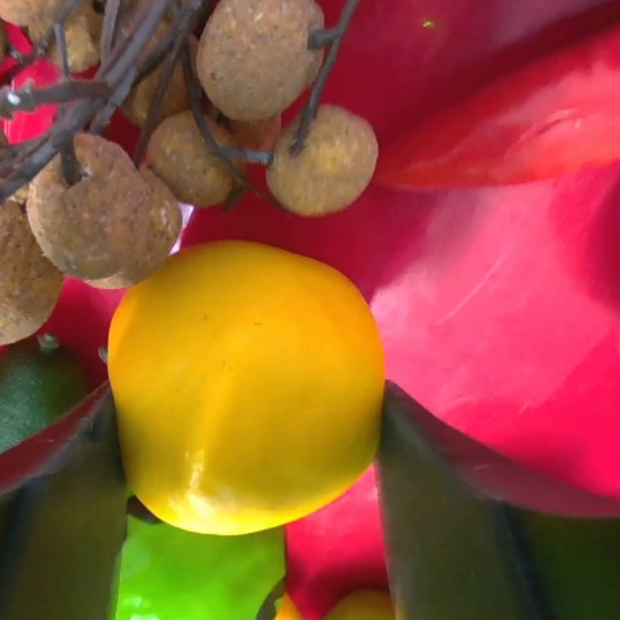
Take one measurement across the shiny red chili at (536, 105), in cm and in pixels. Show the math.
Actual span ≈ 2.5 cm
Endpoints: (519, 69), (568, 173)
Apparent span = √((568 - 519)² + (173 - 69)²) = 115 px
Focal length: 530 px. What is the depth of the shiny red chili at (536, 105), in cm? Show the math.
Depth = focal length · actual span / apparent span = 530 · 2.5 / 115 = 11.5 cm
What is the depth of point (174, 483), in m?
0.106
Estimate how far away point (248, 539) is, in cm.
17.3
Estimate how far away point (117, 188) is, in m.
0.087
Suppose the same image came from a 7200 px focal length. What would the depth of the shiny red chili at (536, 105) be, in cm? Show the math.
Depth = focal length · actual span / apparent span = 7200 · 2.5 / 115 = 156.5 cm
